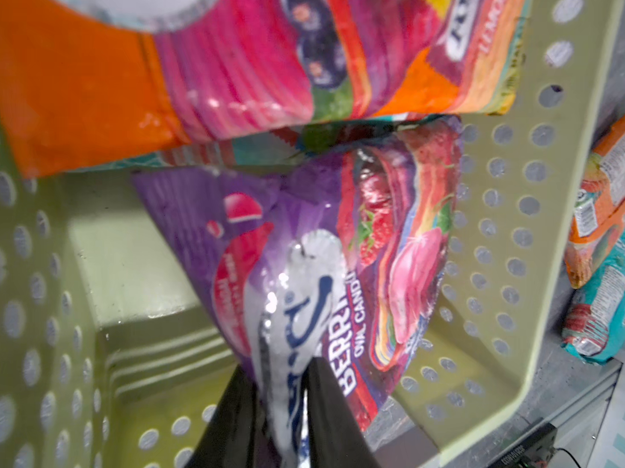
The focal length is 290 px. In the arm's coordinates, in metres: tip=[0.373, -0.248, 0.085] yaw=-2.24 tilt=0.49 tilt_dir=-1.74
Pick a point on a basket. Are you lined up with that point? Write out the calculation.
Basket: pixel (32, 373)
Going straight down, the gripper lands at: (277, 377)
Gap right in the picture ~ -0.064 m
Gap up in the picture ~ 0.018 m
Picture right, in the arm's axes = (cos(yaw), sin(yaw)) = (cos(-2.24), sin(-2.24)) = (-0.620, -0.784)
Picture up, in the arm's axes = (-sin(yaw), cos(yaw)) = (0.784, -0.620)
Move = gap right * picture right + gap up * picture up = -0.064 * (-0.620, -0.784) + 0.018 * (0.784, -0.620) = (0.054, 0.039) m
Target = tip + move = (0.373, -0.248) + (0.054, 0.039) = (0.427, -0.209) m
Length of the move = sqrt(0.054**2 + 0.039**2) = 0.067 m
Lined up (within 0.02 m)? 0.067 >= 0.02, so no
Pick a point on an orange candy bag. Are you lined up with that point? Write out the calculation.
Orange candy bag: pixel (599, 195)
Going straight down, the gripper lands at: (277, 377)
Gap right in the picture ~ 0.356 m
Gap up in the picture ~ 0.021 m
Picture right, in the arm's axes = (cos(yaw), sin(yaw)) = (cos(-2.24), sin(-2.24)) = (-0.620, -0.784)
Picture up, in the arm's axes = (-sin(yaw), cos(yaw)) = (0.784, -0.620)
Move = gap right * picture right + gap up * picture up = 0.356 * (-0.620, -0.784) + 0.021 * (0.784, -0.620) = (-0.204, -0.292) m
Target = tip + move = (0.373, -0.248) + (-0.204, -0.292) = (0.169, -0.540) m
Length of the move = sqrt((-0.204)**2 + (-0.292)**2) = 0.356 m
Lined up (within 0.02 m)? 0.356 >= 0.02, so no
